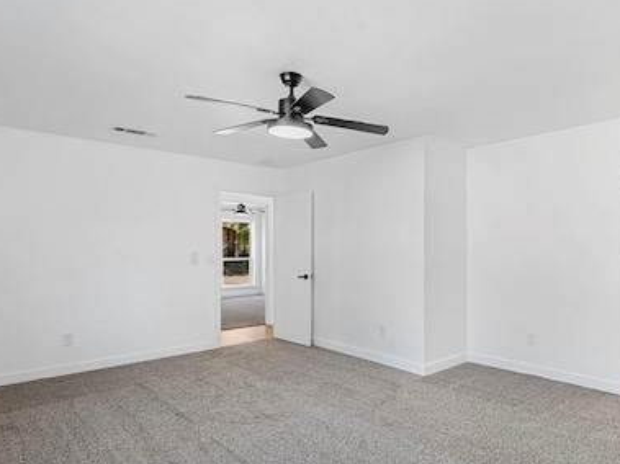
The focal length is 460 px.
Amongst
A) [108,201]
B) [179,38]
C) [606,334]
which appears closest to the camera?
[179,38]

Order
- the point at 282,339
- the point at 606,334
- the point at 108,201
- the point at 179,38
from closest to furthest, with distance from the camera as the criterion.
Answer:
1. the point at 179,38
2. the point at 606,334
3. the point at 108,201
4. the point at 282,339

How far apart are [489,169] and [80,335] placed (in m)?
4.62

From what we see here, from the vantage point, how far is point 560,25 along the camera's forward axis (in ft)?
7.21

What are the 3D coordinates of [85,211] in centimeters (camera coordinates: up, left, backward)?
(20, 225, -532)

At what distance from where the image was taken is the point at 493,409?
3358mm

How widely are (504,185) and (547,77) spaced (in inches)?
71.7

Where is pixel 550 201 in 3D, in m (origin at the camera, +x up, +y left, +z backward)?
(0.30, -2.33, -4.10)

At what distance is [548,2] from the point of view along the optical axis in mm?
2012

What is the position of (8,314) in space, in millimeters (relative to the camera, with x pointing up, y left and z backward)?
(-790, 2740, -4894)

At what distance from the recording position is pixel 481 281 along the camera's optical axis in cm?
474

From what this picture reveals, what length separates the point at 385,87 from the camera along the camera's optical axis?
3220mm

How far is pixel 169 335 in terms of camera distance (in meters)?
5.74

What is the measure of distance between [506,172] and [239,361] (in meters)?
3.58

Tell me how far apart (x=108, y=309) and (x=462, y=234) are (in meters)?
3.90

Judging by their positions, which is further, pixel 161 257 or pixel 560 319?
pixel 161 257

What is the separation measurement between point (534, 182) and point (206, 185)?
12.8 ft

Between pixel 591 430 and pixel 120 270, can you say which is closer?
pixel 591 430

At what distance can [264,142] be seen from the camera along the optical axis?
201 inches

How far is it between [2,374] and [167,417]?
83.2 inches

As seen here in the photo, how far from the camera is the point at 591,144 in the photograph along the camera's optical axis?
378 centimetres

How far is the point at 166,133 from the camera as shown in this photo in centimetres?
490

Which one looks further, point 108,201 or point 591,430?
point 108,201
